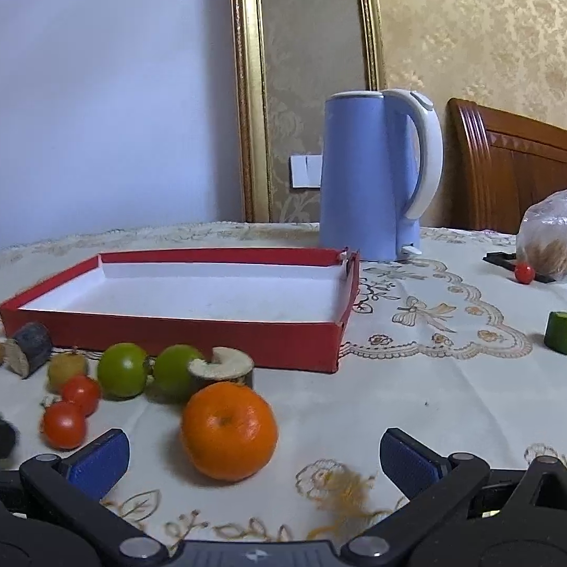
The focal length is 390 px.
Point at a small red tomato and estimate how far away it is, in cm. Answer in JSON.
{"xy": [78, 390], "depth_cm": 21.2}
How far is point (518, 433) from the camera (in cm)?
17.6
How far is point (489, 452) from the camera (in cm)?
16.7
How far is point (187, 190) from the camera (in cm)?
105.0
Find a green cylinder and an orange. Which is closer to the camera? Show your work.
Green cylinder: pixel (562, 334), depth ≈ 24.3 cm
Orange: pixel (229, 428), depth ≈ 16.1 cm
Comparison: 16.1 < 24.3
Answer: orange
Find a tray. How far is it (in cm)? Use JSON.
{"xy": [281, 305], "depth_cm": 35.6}
